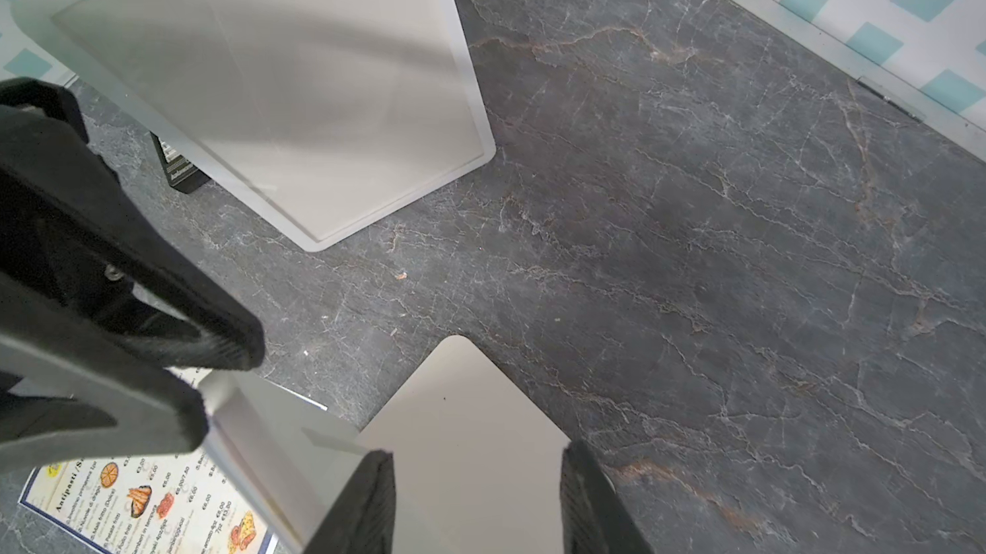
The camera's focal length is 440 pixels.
<question>Side offset from my fingertips to the menus at 158,511?
(A) 23.0 cm right
(B) 23.0 cm left</question>
<answer>(B) 23.0 cm left</answer>
<question>Still short of the menus at 158,511 after the jaws advance 6.8 cm straight ahead?
(A) No
(B) Yes</question>
<answer>(B) Yes</answer>
